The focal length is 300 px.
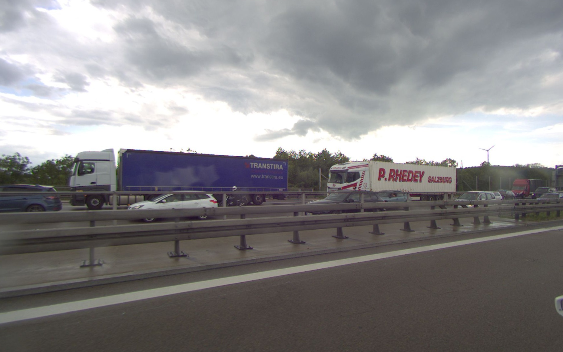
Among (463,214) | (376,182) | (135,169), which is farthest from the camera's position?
(376,182)

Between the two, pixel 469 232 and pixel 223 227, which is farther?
pixel 469 232

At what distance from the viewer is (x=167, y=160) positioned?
21.9 m

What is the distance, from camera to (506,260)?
5.60 metres

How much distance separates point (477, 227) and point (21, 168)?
73.4 metres

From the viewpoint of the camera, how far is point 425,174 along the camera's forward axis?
102 ft

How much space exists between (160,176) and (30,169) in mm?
53399

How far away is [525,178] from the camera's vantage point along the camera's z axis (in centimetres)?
5214

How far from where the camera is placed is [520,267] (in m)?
5.20

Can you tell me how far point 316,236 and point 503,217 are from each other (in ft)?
31.0

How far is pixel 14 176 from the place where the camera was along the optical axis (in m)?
58.8

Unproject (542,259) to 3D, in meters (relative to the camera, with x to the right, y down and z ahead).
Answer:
(5.03, 1.54, 5.75)

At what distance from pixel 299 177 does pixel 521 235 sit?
3825 centimetres

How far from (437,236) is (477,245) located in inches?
42.2

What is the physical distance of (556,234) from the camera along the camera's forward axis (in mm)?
8608

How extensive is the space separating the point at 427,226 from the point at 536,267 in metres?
3.82

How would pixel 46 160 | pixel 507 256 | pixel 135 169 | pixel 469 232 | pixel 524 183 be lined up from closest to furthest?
1. pixel 507 256
2. pixel 469 232
3. pixel 135 169
4. pixel 524 183
5. pixel 46 160

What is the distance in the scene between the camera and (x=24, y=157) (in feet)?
189

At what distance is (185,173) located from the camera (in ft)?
73.9

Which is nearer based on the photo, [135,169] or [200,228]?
[200,228]

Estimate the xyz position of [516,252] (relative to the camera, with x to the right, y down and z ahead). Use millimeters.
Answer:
(4965, 1551, 6296)

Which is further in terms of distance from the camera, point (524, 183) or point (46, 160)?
point (46, 160)

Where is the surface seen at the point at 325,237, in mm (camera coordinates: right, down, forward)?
(1038, 1407, 7052)
